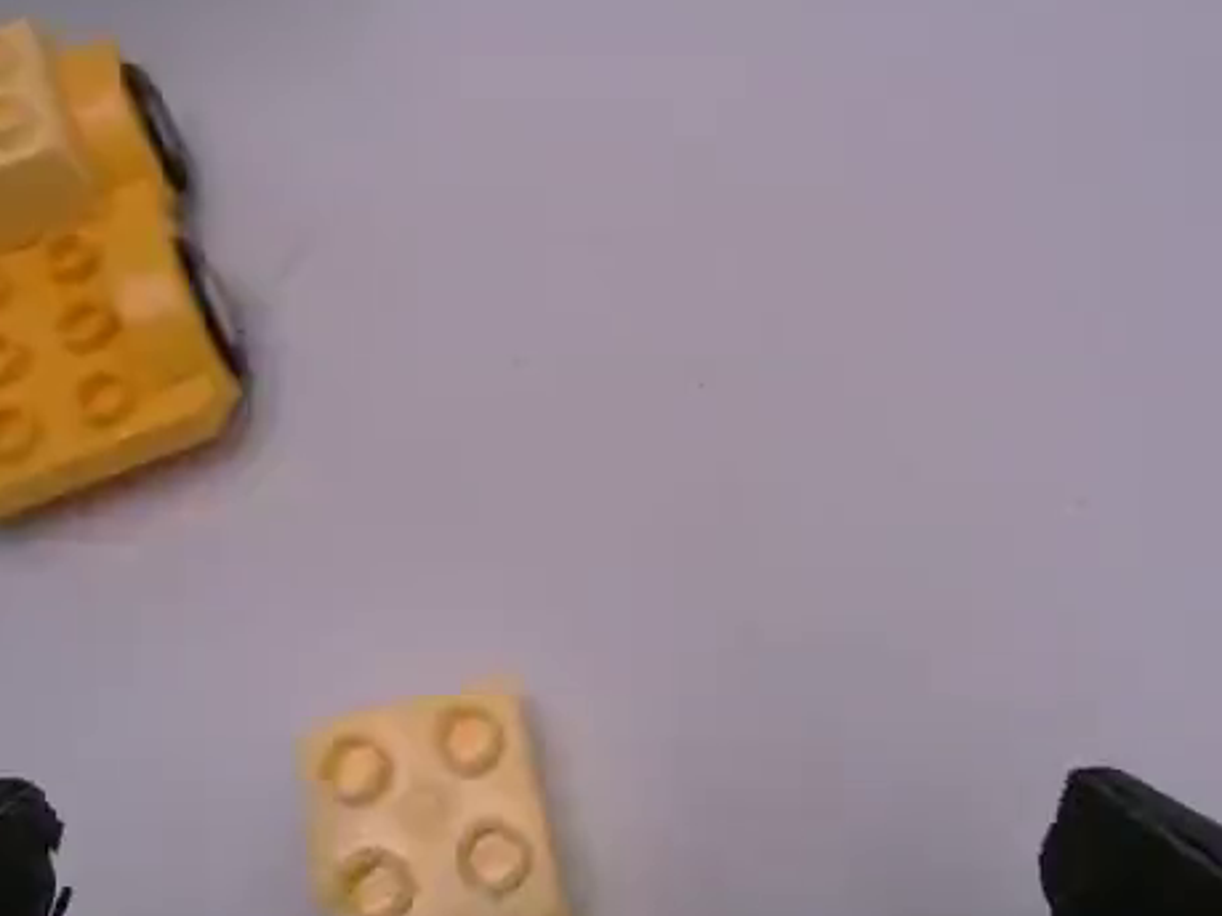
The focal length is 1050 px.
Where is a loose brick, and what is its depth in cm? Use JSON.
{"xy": [453, 888], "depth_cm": 13.9}
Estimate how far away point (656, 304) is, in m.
0.20
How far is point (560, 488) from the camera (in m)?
0.19
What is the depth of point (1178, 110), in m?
0.22
